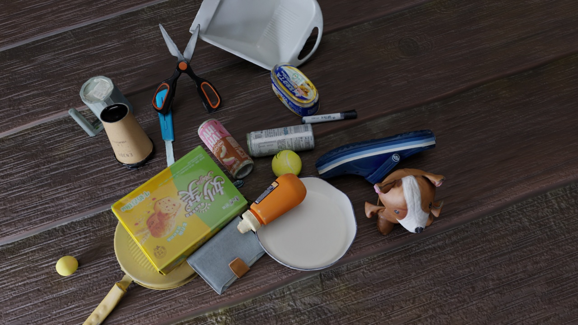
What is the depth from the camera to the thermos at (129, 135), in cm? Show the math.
Opposite edges: (115, 103), (140, 165)
Actual size across the view: about 14.8 cm
Size in the image = sqrt((140 - 115)^2 + (165 - 103)^2) = 67 px
Focal length: about 410 px
Depth = focal length * actual size / size in the image = 410 * 14.8 / 67 = 90.6 cm
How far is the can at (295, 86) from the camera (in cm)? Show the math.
Opposite edges: (272, 68), (317, 112)
Actual size across the view: about 14.9 cm
Size in the image = sqrt((317 - 272)^2 + (112 - 68)^2) = 63 px
Depth = focal length * actual size / size in the image = 410 * 14.9 / 63 = 97.0 cm
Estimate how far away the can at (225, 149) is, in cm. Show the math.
Opposite edges: (203, 122), (248, 174)
Actual size across the view: about 15.5 cm
Size in the image = sqrt((248 - 203)^2 + (174 - 122)^2) = 69 px
Depth = focal length * actual size / size in the image = 410 * 15.5 / 69 = 92.1 cm
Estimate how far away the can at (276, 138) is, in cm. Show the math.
Opposite edges: (247, 145), (313, 136)
Actual size across the view: about 14.9 cm
Size in the image = sqrt((313 - 247)^2 + (145 - 136)^2) = 67 px
Depth = focal length * actual size / size in the image = 410 * 14.9 / 67 = 91.2 cm
